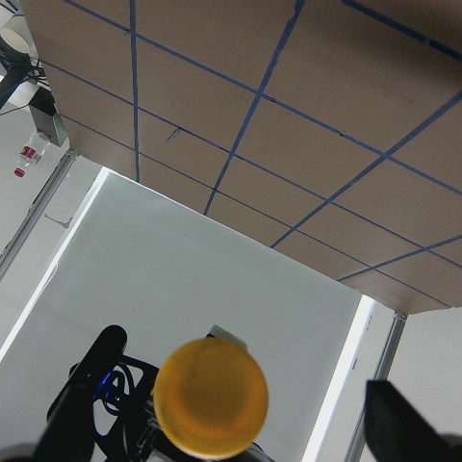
What depth does the camera see the yellow button at?
a: 133 mm
b: 201 mm
Answer:
b
Could you work out how far sideways the hand must move to line up with the yellow button?
Answer:
4 mm to the left.
